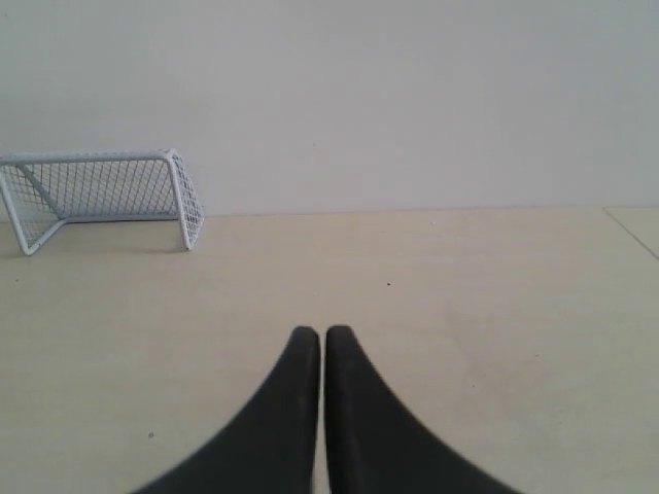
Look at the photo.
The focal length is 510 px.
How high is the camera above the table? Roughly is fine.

12 in.

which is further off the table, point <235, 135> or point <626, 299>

Point <235, 135>.

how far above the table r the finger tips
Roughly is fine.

9 in.

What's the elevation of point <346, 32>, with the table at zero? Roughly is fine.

9 in.

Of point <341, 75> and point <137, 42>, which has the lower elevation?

Point <341, 75>.

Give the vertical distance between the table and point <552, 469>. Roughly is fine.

0 in.

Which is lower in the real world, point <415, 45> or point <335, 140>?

Point <335, 140>.

